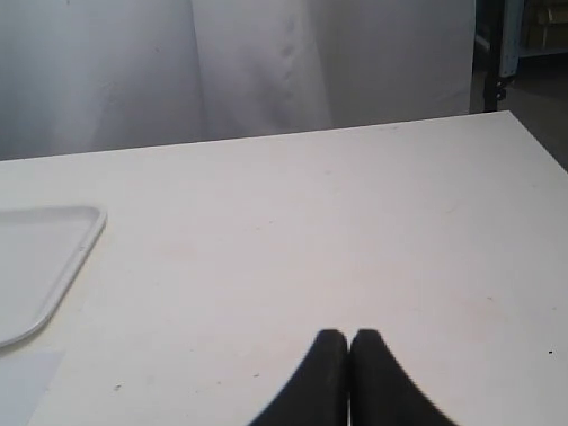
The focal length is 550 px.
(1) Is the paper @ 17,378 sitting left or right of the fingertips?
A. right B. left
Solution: B
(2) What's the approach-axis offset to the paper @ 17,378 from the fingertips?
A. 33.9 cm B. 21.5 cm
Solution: B
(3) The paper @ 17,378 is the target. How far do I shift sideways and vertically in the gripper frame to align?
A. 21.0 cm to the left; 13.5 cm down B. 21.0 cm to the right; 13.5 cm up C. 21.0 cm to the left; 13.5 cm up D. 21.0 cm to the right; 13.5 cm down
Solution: A
